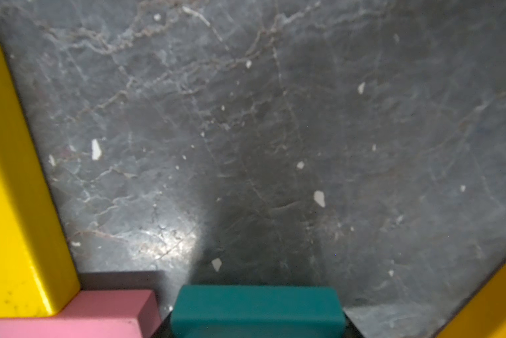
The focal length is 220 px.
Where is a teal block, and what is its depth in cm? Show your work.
Location: (258, 302)
Edges: (171, 327), (343, 329)
Apparent size = √((343 − 171)² + (329 − 327)²) = 172 px
Actual size ≈ 6.2 cm
Depth = focal length × actual size / apparent size = 220 × 6.2 / 172 = 7.9 cm
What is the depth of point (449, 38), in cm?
7.0
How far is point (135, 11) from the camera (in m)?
0.068
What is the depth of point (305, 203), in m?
0.087
